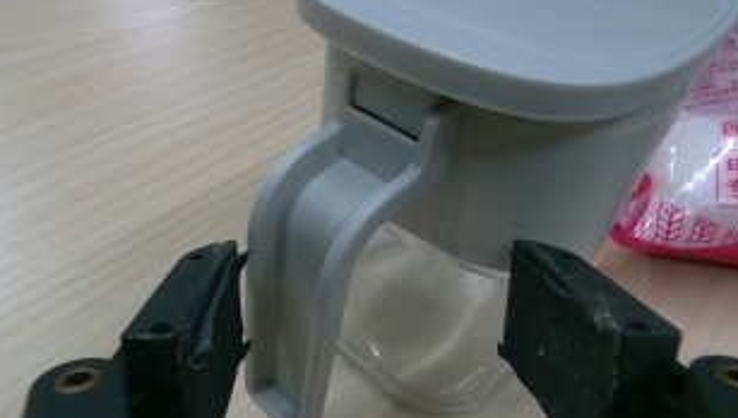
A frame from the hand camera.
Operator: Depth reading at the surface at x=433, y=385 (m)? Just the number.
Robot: 0.168
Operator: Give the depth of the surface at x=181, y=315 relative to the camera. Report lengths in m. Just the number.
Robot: 0.071
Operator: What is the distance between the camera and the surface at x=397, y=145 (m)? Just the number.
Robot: 0.095
